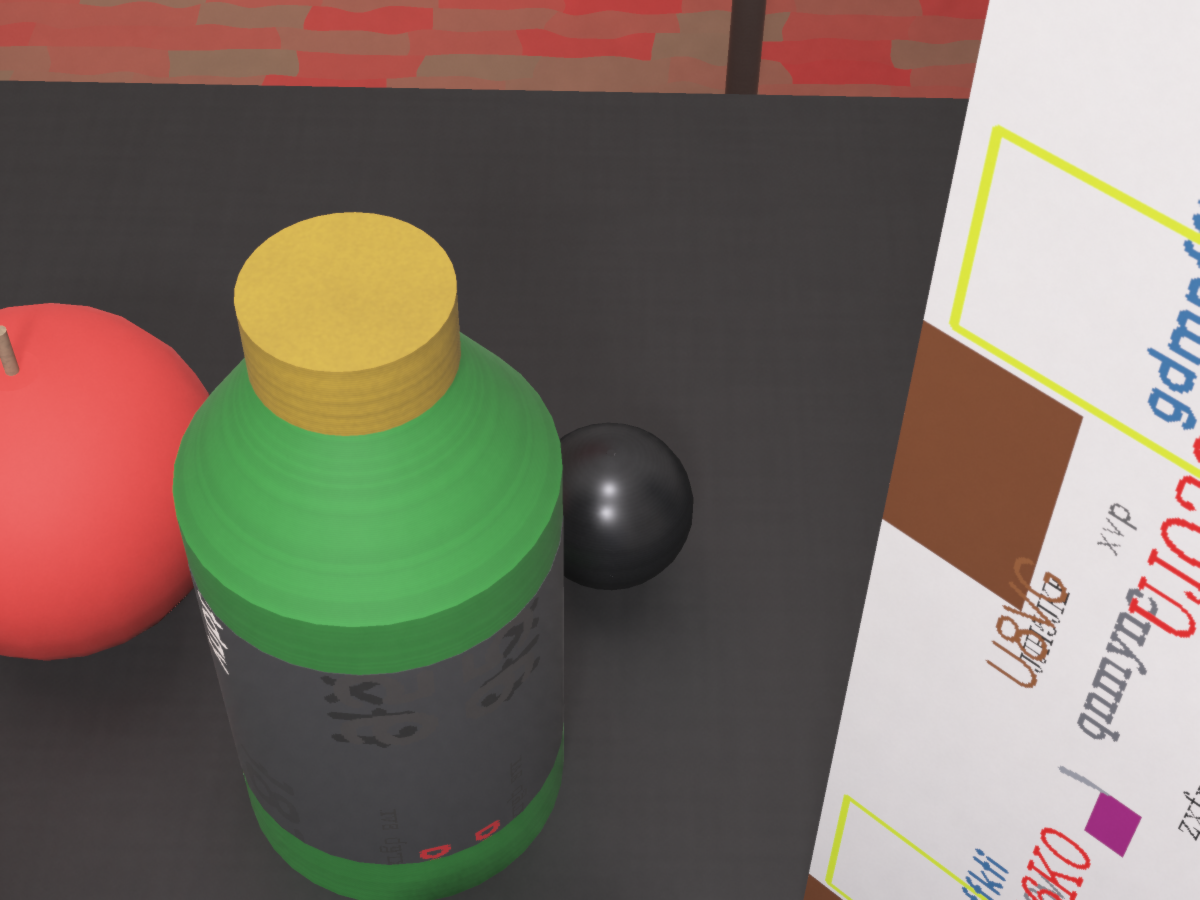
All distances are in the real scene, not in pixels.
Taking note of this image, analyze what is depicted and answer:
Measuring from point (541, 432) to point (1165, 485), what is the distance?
0.358 ft

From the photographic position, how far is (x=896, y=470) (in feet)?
0.77

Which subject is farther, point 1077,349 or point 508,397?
point 508,397

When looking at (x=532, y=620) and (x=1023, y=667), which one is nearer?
(x=1023, y=667)

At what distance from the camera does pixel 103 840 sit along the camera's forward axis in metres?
0.34

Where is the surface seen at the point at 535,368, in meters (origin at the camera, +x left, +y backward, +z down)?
(0.014, -0.418, -0.018)

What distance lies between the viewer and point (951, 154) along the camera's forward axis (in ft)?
1.52

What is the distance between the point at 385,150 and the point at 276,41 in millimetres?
1332

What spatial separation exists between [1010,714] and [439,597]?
3.17 inches

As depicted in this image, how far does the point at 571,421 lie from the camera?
0.41m

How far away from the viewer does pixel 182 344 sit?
1.382ft

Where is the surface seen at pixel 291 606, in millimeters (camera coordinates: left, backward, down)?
(44, -271, 22)

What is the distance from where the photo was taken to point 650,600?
1.245ft

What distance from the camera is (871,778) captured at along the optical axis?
285 millimetres

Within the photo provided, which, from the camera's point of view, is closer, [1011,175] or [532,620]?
[1011,175]

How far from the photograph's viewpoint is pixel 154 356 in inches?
13.71
